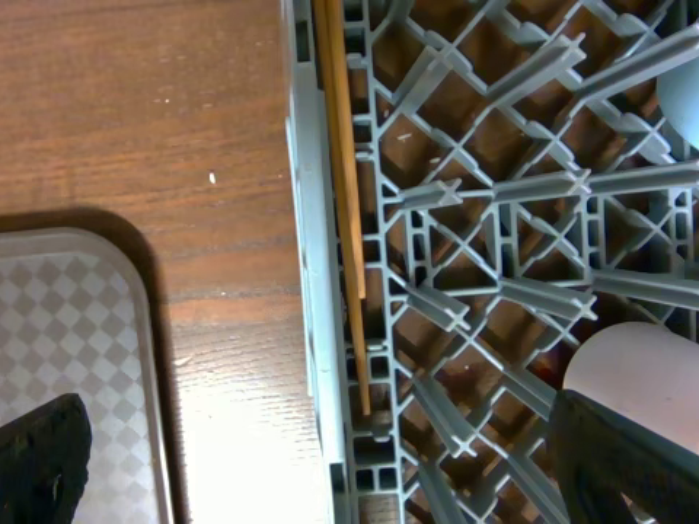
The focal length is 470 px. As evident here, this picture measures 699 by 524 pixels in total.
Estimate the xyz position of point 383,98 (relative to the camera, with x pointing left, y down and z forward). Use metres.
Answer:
(-0.019, -0.092, 0.269)

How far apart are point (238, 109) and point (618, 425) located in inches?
10.01

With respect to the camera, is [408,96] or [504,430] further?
[504,430]

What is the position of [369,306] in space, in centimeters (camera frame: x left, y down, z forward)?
(-1.1, 2.5, 27.3)

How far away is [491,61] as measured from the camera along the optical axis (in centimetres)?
27.7

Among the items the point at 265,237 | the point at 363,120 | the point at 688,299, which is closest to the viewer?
the point at 688,299

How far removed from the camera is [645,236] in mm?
277

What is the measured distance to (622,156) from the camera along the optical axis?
276mm

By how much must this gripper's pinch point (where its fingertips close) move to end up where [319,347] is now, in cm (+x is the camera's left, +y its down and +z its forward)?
(0.3, -0.1, 9.4)

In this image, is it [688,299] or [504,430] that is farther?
[504,430]

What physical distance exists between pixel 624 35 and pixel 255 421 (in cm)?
30.8

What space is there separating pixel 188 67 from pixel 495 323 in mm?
238

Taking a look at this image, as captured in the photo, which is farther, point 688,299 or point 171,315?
point 171,315

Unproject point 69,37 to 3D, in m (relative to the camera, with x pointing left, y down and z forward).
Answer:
(0.167, -0.135, 0.266)

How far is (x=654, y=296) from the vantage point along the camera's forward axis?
242 mm

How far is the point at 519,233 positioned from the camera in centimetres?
27.8

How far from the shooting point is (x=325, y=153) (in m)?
0.19

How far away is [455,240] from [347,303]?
7.0 cm

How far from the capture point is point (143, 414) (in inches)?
11.07

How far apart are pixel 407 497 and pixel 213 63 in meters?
0.28

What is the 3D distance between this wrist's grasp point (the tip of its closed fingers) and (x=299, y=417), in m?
0.21

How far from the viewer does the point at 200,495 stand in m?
0.29

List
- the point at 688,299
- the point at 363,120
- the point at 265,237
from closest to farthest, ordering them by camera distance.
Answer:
the point at 688,299 < the point at 363,120 < the point at 265,237

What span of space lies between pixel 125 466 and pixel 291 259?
166 millimetres

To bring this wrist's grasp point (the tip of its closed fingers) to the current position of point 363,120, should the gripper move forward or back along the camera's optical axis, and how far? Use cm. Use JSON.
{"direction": "forward", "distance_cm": 16.9}

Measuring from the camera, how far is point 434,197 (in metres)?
0.27

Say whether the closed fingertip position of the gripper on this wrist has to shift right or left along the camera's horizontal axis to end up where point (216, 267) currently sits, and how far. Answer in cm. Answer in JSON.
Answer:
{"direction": "left", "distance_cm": 7.3}
